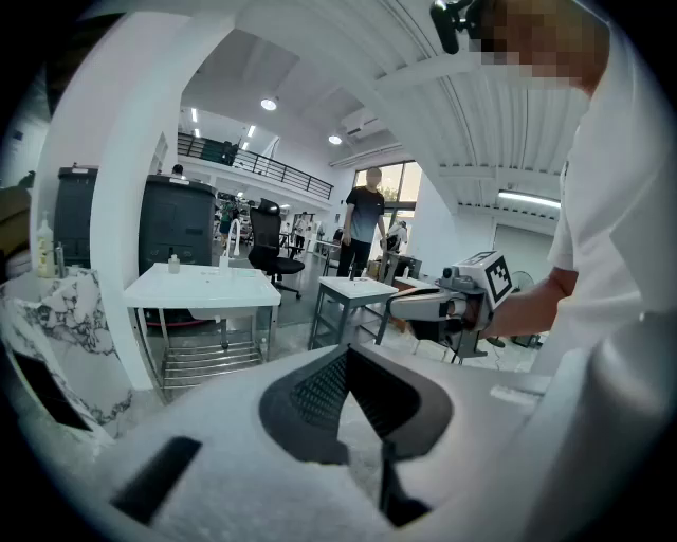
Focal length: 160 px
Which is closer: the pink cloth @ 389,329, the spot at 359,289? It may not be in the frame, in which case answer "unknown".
unknown
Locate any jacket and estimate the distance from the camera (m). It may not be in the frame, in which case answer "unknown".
unknown
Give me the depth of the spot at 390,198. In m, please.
Around 5.44 m.
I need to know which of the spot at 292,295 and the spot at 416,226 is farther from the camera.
That's the spot at 416,226.
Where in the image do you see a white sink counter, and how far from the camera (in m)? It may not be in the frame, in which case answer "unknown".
201,288, 0.61 m
